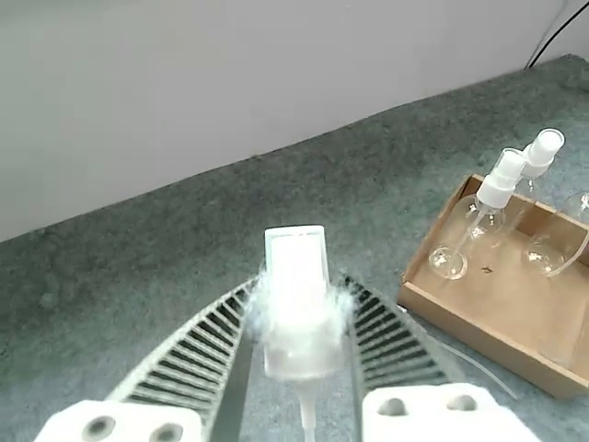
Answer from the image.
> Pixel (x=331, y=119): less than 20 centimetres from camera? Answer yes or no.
no
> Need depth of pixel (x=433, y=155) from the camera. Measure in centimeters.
49.6 centimetres
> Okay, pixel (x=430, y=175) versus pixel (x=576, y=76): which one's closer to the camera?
pixel (x=430, y=175)
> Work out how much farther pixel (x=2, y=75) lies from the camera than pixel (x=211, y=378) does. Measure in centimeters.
21.9 centimetres
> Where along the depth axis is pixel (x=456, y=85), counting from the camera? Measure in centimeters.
55.9 centimetres
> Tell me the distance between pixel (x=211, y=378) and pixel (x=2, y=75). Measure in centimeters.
33.0 centimetres
